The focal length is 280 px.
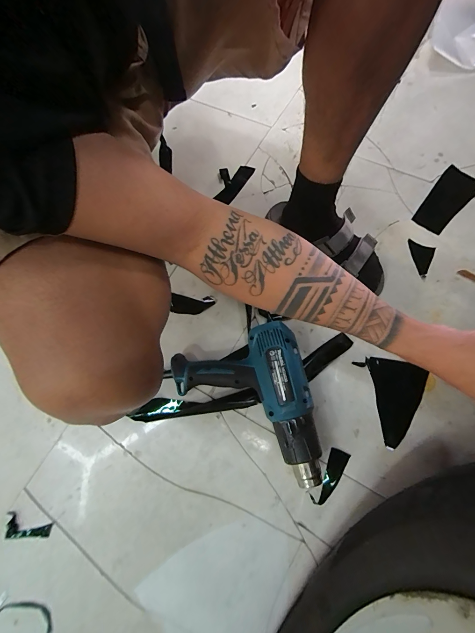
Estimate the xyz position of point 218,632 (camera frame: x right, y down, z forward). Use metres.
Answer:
(-0.024, 0.405, 0.360)

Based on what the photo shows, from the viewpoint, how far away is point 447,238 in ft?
1.781

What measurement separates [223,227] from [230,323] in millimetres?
274

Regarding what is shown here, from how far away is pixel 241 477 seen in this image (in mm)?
422

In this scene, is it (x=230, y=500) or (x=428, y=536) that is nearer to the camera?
(x=428, y=536)

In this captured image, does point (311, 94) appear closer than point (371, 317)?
No

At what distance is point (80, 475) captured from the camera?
0.434 metres

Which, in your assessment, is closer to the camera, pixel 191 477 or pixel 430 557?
pixel 430 557

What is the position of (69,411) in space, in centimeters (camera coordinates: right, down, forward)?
(-12.3, 6.9, 20.5)

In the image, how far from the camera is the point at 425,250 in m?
0.536

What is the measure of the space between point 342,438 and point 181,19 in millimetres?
552

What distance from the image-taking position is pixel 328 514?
1.328 feet

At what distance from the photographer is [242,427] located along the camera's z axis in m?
0.447

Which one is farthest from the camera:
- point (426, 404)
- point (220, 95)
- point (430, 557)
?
point (220, 95)

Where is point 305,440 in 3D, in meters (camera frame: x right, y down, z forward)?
(0.093, 0.168, 0.380)

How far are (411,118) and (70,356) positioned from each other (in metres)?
0.848

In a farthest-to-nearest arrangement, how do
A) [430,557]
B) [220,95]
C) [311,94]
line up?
[220,95] > [311,94] > [430,557]

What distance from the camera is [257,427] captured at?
44.8 centimetres

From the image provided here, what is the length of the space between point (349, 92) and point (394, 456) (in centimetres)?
47.9

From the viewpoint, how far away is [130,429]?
17.78 inches

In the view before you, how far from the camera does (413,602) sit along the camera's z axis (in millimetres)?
210

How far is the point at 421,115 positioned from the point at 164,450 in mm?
894

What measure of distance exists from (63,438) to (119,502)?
0.133 meters
